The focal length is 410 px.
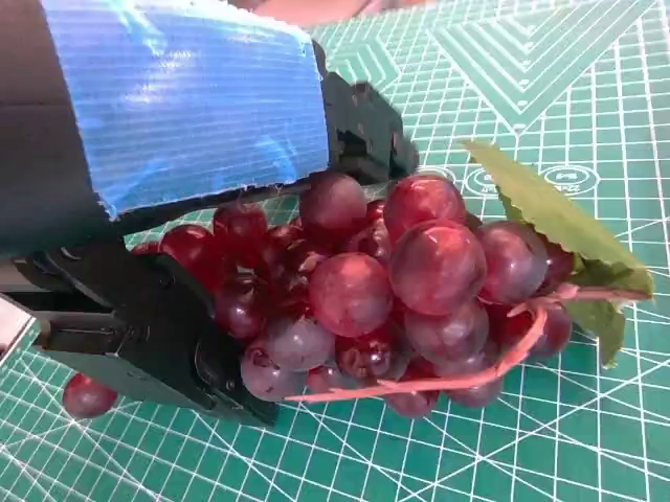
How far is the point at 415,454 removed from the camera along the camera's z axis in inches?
4.48

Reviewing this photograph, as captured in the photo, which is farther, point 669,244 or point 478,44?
point 478,44

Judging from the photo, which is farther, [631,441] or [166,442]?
[166,442]

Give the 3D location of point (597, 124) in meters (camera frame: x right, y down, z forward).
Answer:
(0.110, -0.054, 0.169)

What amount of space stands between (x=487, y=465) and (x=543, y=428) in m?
0.018

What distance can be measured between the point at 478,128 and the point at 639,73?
0.071 meters

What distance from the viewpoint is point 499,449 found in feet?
0.353

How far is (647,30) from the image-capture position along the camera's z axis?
0.197m

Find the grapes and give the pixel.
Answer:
(398,282)

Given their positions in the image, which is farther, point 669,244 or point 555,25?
point 555,25

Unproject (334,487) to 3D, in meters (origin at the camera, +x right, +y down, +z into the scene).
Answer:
(0.000, 0.066, 0.115)

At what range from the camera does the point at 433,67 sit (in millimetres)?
241

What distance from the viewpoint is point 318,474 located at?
0.390ft

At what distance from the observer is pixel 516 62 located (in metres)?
0.217

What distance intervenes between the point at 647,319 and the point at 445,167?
0.319 feet

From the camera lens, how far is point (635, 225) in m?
0.135

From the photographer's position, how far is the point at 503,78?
0.212 m

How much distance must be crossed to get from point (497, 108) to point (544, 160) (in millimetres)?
45
